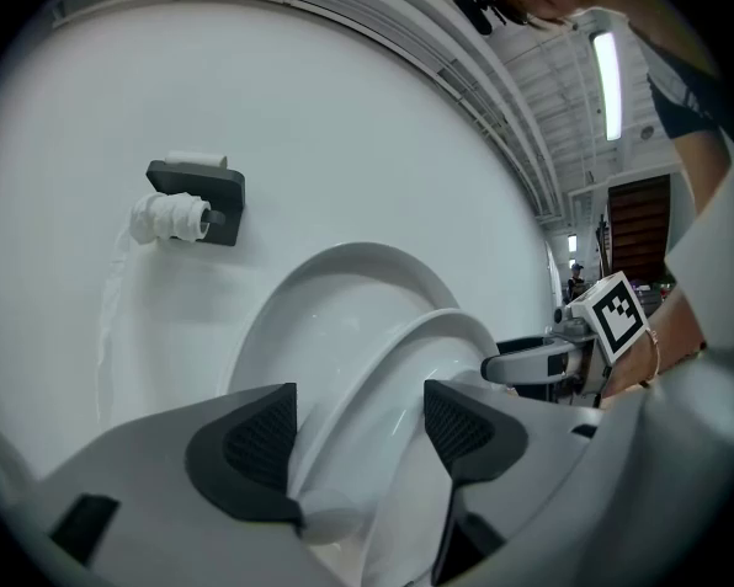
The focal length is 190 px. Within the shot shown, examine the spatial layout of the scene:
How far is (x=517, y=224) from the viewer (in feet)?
4.842

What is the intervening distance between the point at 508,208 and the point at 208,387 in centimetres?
206.5

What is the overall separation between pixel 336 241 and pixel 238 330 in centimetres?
27.3

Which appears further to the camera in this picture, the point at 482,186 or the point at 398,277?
the point at 482,186

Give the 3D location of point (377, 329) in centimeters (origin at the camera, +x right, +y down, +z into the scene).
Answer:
(1.2, 4.1, 20.9)

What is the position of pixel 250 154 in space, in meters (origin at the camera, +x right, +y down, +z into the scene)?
(-0.253, -0.308, 0.313)

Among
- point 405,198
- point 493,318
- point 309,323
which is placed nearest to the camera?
point 309,323

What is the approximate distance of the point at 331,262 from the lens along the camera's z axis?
17.5 centimetres

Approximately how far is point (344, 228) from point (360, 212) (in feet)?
0.238

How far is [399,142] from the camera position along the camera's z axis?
59.5 cm

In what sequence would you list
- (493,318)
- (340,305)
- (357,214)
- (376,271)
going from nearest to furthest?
(340,305), (376,271), (357,214), (493,318)

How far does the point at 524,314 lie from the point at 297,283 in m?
1.740

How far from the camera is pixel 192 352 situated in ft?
0.771

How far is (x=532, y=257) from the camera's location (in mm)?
1740

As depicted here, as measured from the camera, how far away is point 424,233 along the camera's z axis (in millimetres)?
591

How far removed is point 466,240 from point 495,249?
15.41 inches

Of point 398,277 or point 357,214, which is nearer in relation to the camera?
point 398,277

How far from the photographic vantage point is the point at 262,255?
0.321 meters

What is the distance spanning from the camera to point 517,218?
152.1 centimetres

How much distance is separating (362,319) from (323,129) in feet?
1.804

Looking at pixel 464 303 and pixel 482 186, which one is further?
pixel 482 186

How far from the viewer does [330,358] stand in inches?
6.74

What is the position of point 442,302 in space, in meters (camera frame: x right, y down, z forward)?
(0.118, 0.013, 0.280)
